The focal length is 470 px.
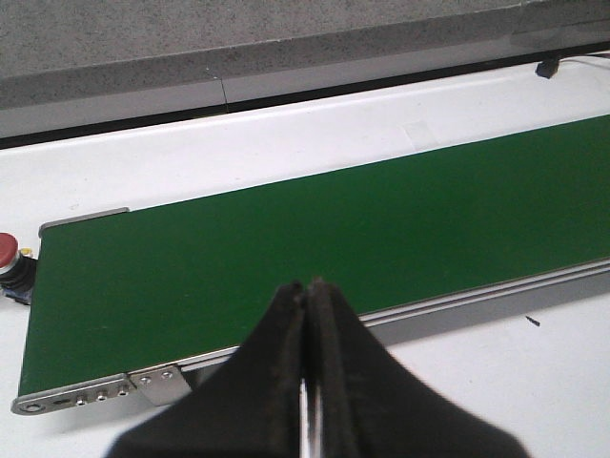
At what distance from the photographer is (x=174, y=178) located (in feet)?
1.755

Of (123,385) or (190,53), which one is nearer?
(123,385)

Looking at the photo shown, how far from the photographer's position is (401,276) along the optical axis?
0.366 meters

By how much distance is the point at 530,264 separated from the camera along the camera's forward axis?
365 mm

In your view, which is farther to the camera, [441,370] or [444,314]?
[444,314]

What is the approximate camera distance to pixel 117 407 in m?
0.382

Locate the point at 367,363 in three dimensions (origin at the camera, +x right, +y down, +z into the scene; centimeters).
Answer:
(1.0, 2.6, 7.9)

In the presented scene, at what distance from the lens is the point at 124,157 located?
55.9 cm

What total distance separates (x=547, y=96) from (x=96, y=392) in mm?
587

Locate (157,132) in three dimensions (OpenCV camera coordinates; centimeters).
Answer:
(-18.4, -9.4, 58.4)

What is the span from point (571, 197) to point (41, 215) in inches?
20.68

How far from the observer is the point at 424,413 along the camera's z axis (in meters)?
0.065

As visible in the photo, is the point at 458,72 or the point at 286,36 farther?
the point at 458,72

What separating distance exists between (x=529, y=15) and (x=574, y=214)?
296mm

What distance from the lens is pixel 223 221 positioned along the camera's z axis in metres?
0.409

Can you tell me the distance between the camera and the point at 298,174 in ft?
1.746

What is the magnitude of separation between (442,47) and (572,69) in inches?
7.37

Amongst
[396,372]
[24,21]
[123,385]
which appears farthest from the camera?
[24,21]

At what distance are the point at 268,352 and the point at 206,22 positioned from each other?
1.791ft

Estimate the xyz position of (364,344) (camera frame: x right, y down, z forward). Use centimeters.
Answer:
(1.1, 2.5, 8.6)

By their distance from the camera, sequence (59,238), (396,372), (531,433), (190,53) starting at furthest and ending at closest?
(190,53) → (59,238) → (531,433) → (396,372)

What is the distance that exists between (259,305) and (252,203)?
101 mm

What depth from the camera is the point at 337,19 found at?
54.9 cm
